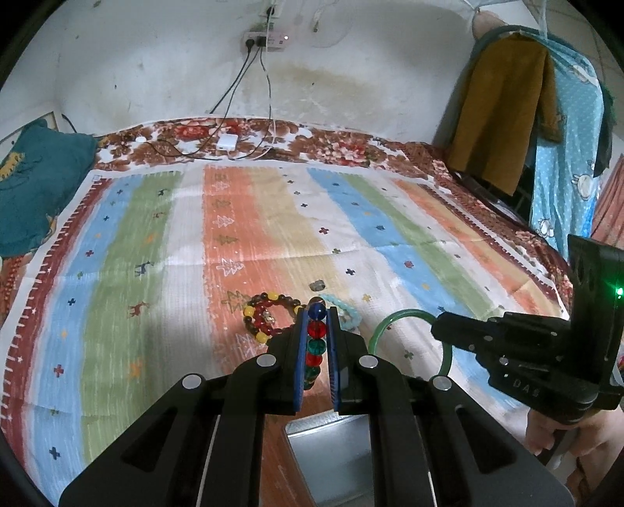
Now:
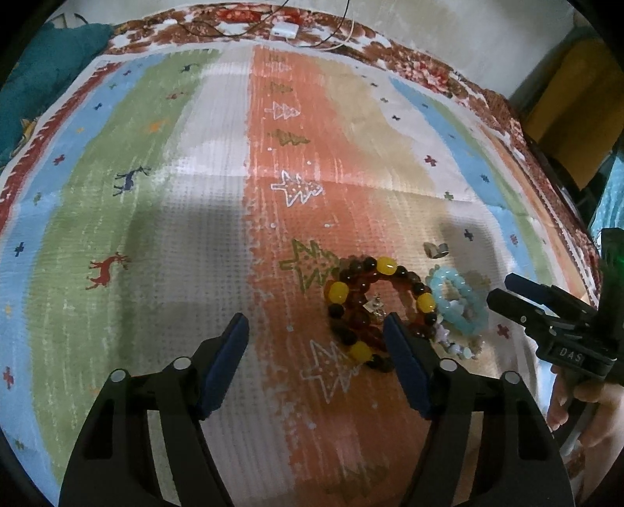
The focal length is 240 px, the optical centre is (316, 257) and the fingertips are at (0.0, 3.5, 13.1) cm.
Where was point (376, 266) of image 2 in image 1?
[267, 296]
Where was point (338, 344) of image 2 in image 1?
[250, 335]
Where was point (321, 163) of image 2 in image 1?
[243, 251]
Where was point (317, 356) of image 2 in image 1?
[239, 339]
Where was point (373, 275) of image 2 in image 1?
[268, 302]
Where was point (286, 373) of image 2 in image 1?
[223, 346]
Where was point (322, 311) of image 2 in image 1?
[242, 320]
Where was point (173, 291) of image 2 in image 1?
[172, 316]
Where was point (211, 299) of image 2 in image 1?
[189, 319]
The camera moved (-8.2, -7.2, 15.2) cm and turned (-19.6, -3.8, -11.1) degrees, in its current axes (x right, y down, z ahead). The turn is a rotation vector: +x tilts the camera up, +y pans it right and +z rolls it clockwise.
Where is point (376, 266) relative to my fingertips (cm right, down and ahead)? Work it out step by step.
In image 1: (267, 296)
Lens distortion: small
Corrected for the turn = (267, 296) rotated by (19.6, 3.8, 11.1) degrees = (284, 205)
Disparity in x = 284 - 376 = -92 px
Pixels from centre = 284 - 316 = -32 px
Depth = (focal length * move right - pixels from centre * move ahead) / disparity = (240 * (-8.2) - (-32) * 15.2) / (-92) = (-1968 - (-486.4)) / (-92) = -1481.6 / (-92) = 16.1 cm
Right of the camera: about 4.2 cm
Down from the camera: about 0.6 cm
From the fingertips = (right, down, depth) - fingertips = (4.2, 0.6, 16.1) - (0.0, 3.5, 13.1) = (4.2, -2.9, 3.0) cm
Would closing now pinch that exact spot? no
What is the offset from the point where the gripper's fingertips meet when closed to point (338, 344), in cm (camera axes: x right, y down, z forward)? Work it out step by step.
In image 1: (250, 335)
Lens distortion: small
Corrected for the turn = (250, 335) rotated by (19.6, 3.8, 11.1) degrees = (264, 239)
Disparity in y = 239 - 344 = -105 px
Pixels from centre = 239 - 257 = -18 px
Depth = (focal length * move down - pixels from centre * move ahead) / disparity = (240 * (-7.2) - (-18) * 15.2) / (-105) = (-1728 - (-273.6)) / (-105) = -1454.4 / (-105) = 13.9 cm
Right of the camera: about 1.4 cm
Down from the camera: about 5.3 cm
From the fingertips = (right, down, depth) - fingertips = (1.4, 5.3, 13.9) - (0.0, 3.5, 13.1) = (1.4, 1.8, 0.8) cm
Would closing now pinch that exact spot? no
